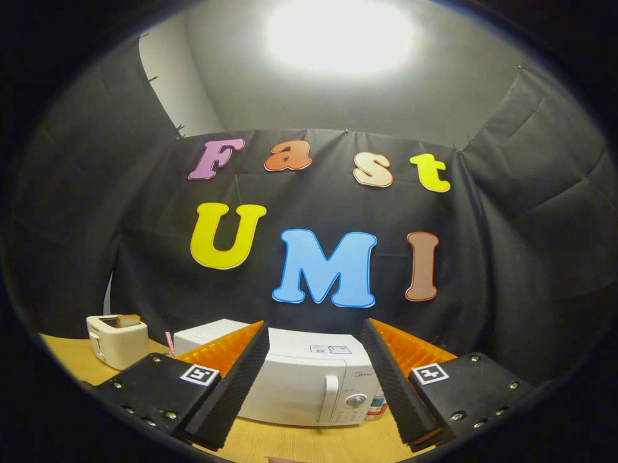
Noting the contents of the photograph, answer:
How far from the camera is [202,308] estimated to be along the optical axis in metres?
0.661

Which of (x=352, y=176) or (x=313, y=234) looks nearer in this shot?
(x=313, y=234)

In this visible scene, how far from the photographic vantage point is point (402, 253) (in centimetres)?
71.5

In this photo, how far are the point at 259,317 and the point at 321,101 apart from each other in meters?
2.309

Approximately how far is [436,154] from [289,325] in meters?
1.203

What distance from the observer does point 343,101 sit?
1818 millimetres

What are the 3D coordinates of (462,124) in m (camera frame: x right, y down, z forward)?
(1.702, -1.426, 1.597)

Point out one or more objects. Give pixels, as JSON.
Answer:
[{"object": "knob", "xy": [356, 400]}, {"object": "vertical handle", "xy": [329, 399]}, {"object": "wooden table", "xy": [299, 444]}, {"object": "white toaster", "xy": [116, 339]}]

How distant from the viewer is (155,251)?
0.739 meters

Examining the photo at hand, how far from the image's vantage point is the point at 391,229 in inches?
29.72

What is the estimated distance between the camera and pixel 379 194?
0.829 meters

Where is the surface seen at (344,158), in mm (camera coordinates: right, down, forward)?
(162, -398, 935)

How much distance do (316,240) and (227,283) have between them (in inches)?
14.46

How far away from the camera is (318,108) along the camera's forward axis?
1959 millimetres

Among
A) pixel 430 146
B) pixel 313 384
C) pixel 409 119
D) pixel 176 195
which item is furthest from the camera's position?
pixel 409 119

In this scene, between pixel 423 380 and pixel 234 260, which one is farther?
pixel 234 260

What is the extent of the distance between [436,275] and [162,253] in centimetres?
111.1

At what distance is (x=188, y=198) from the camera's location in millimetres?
852
